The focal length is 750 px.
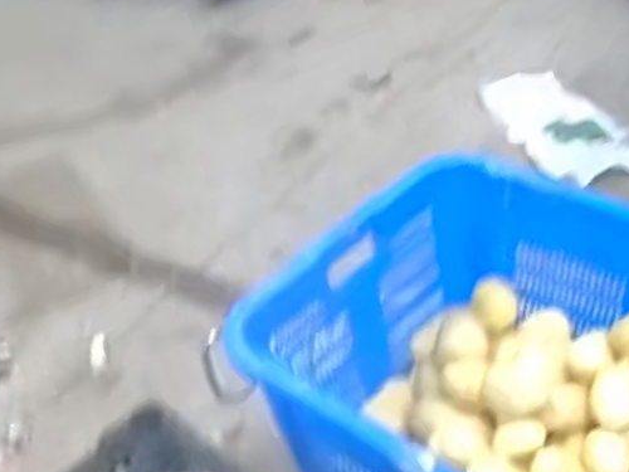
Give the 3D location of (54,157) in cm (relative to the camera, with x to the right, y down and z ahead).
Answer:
(-59.1, -17.1, 192.0)

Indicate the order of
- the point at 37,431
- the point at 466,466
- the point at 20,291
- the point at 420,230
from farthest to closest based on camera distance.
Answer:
the point at 20,291, the point at 37,431, the point at 420,230, the point at 466,466

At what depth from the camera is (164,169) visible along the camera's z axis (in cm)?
181.9

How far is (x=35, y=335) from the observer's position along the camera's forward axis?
1460mm

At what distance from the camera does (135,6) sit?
8.091 ft

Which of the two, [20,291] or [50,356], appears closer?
[50,356]

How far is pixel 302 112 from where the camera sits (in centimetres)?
192.3

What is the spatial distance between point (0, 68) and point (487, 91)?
131.0cm

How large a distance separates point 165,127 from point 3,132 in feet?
1.347

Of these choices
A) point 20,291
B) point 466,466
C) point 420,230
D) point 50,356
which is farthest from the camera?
point 20,291

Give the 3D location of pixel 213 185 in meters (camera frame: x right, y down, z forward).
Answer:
(-0.219, -0.107, 1.790)

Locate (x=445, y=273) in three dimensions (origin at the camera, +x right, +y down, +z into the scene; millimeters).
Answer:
(201, 58, 1136)

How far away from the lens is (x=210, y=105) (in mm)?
1959

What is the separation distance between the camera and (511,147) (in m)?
1.674

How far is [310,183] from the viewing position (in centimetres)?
180.7

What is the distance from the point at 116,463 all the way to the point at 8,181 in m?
1.175

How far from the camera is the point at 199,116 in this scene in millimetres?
1928

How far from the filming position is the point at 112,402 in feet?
4.198

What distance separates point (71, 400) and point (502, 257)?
74.9 cm

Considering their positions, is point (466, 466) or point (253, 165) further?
point (253, 165)

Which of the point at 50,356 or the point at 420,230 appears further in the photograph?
the point at 50,356

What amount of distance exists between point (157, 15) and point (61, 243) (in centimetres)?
101.1

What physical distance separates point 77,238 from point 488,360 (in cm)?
99.7
